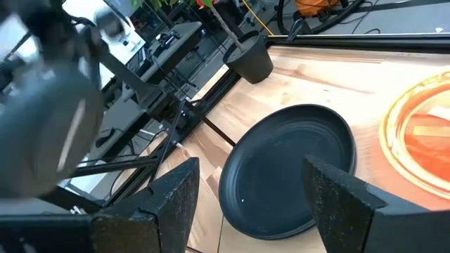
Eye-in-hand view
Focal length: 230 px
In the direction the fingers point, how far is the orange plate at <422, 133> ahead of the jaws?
13.0 cm.
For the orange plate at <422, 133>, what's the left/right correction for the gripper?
19.5 cm to the right.
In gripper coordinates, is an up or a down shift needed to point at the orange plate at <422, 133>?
Down.
